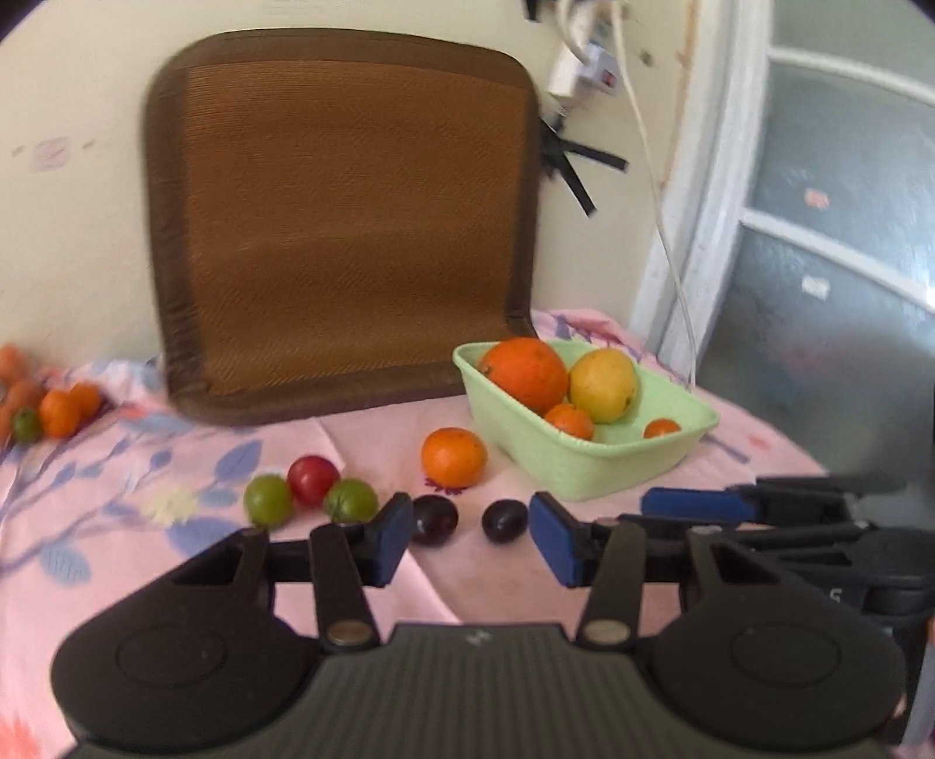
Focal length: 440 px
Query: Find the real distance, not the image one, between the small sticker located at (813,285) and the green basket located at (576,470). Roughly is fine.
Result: approx. 45 cm
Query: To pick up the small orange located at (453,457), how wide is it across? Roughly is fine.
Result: approx. 4 cm
